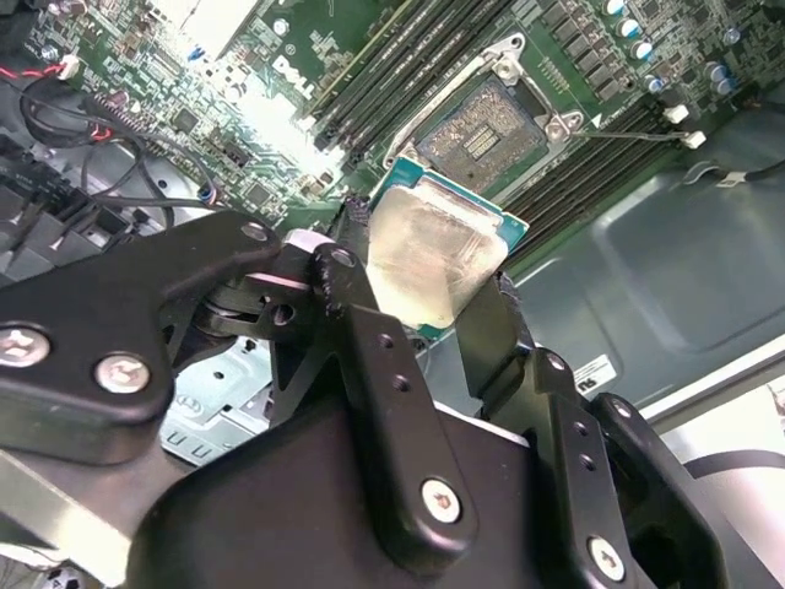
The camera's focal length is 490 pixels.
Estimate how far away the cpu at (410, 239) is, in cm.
14.6
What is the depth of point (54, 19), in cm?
25.3
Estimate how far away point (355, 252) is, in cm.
12.5
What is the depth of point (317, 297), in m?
0.107
